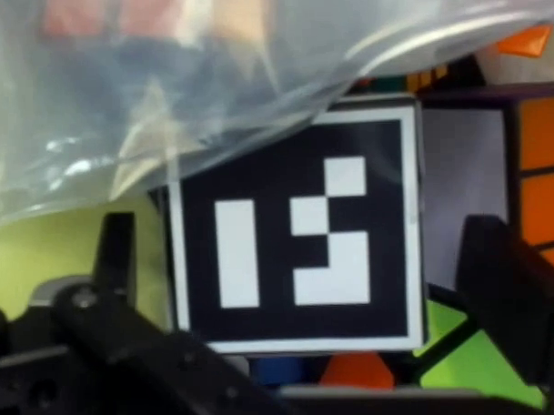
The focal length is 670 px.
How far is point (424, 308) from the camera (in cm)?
14.8
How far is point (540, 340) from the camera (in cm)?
13.0
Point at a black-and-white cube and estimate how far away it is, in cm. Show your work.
Position in the image: (297, 217)
Opposite edges: (170, 232), (419, 223)
Size in the image = sqrt((419 - 170)^2 + (232 - 223)^2) = 249 px
True size: about 5.5 cm
Distance = focal length * true size / size in the image = 670 * 5.5 / 249 = 14.8 cm
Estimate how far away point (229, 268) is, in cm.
14.9
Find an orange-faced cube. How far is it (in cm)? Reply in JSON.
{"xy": [548, 152], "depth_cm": 16.6}
